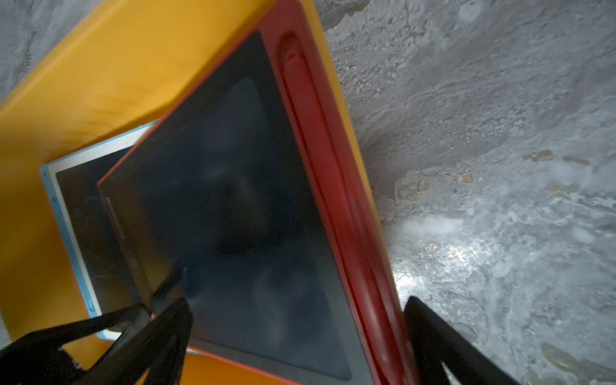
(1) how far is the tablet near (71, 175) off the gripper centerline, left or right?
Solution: 21.9 cm to the left, more or less.
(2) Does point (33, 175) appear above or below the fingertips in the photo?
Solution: Point (33, 175) appears above the fingertips in the photo.
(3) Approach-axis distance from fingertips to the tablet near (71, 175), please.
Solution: Approx. 12.4 cm.
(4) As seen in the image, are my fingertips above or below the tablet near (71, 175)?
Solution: In the image, the fingertips are below the tablet near (71, 175).
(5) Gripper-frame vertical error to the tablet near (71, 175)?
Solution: Around 0.7 cm up, I think.
